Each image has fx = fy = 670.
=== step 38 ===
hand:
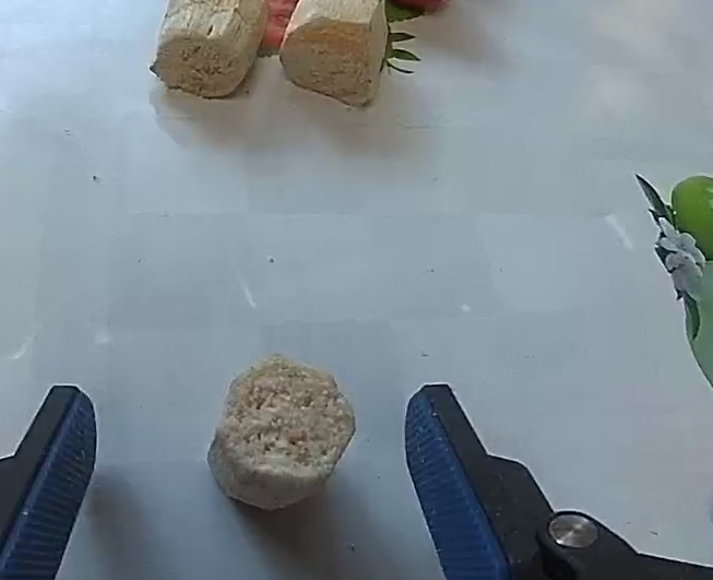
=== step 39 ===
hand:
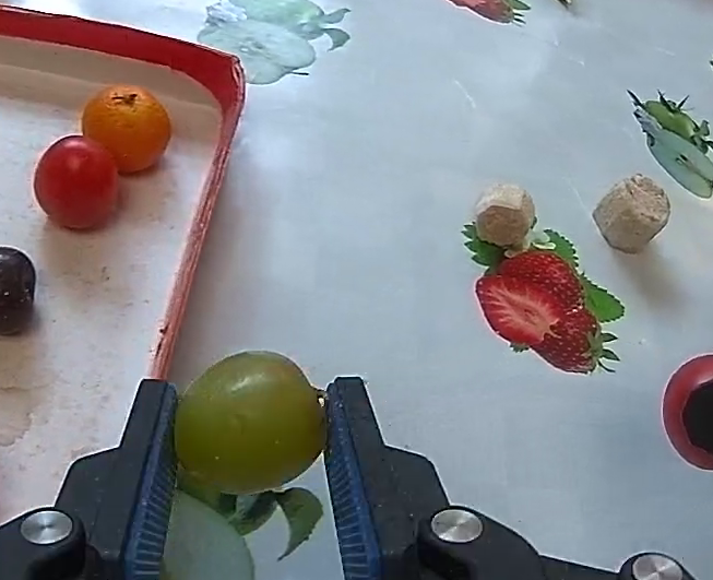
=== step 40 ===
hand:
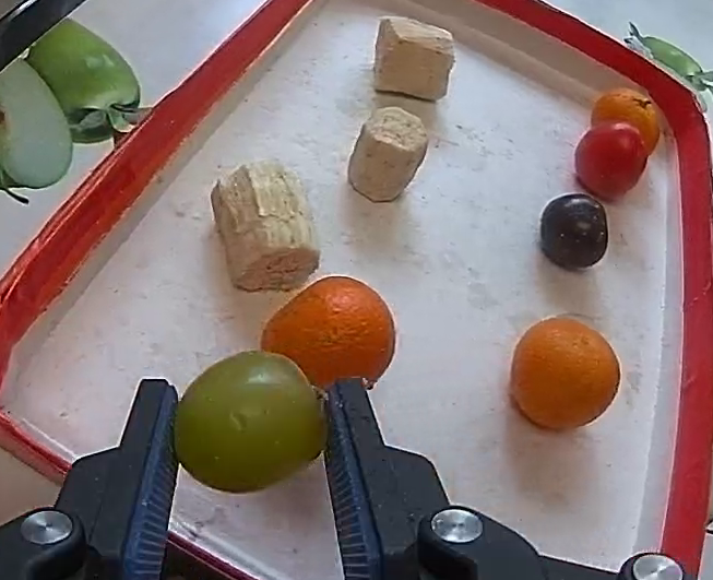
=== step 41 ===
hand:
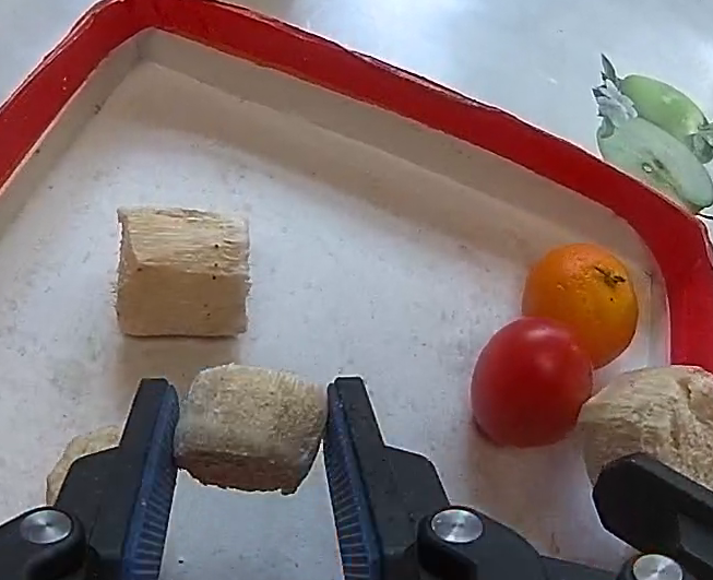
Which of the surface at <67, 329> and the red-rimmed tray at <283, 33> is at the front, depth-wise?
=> surface at <67, 329>
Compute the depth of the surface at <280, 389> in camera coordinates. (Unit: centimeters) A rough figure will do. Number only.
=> 11
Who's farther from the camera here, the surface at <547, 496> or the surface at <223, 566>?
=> surface at <547, 496>
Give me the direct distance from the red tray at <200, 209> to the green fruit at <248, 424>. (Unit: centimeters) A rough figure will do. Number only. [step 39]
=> 13
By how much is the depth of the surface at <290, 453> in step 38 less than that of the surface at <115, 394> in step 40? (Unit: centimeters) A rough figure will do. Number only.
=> 6
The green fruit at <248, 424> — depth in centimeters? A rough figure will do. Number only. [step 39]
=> 11
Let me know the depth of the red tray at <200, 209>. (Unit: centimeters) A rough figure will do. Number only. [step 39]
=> 23
